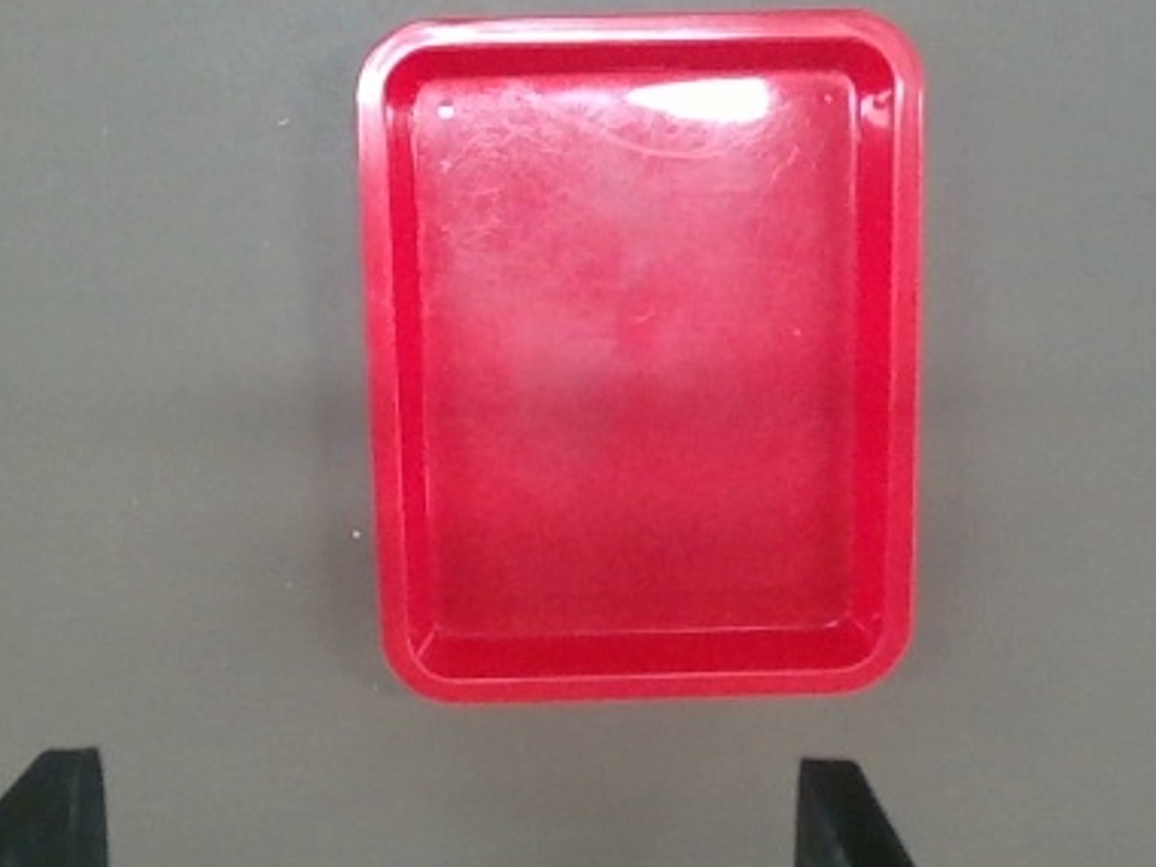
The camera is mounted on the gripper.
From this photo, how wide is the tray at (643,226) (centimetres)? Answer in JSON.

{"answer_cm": 26.1}

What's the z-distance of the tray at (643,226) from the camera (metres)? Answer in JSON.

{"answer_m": 0.584}

